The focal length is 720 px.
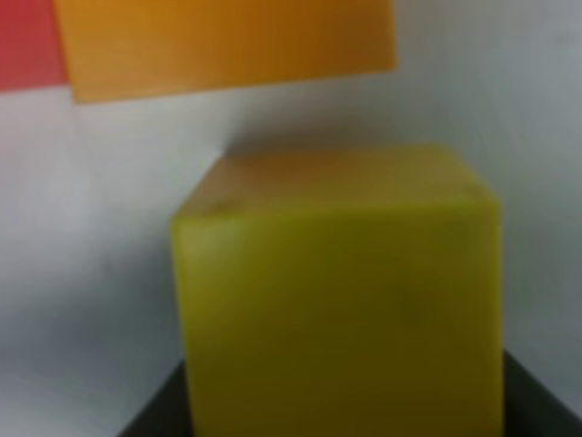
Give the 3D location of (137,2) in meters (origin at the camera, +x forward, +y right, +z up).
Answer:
(0.089, -0.019, 0.026)

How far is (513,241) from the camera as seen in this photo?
5.35 inches

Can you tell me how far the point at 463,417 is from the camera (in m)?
0.092

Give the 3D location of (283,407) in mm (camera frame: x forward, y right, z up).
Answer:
(92, -1, -24)

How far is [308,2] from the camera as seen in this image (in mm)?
89

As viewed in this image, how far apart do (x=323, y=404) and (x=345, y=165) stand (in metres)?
0.040

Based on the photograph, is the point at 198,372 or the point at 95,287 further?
the point at 95,287

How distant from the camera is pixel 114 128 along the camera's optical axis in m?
0.132

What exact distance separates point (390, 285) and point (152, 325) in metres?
0.065

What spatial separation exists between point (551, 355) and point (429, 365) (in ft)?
0.197

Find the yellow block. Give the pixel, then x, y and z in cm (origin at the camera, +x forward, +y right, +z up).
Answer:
(340,315), at (8.9, 0.6, -1.2)

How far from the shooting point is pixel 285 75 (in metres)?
0.091

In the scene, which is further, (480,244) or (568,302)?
(568,302)

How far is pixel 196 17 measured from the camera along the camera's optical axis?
0.293 ft

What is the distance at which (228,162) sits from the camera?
127 mm

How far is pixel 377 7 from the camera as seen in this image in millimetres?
89

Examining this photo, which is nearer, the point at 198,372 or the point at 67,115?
the point at 198,372
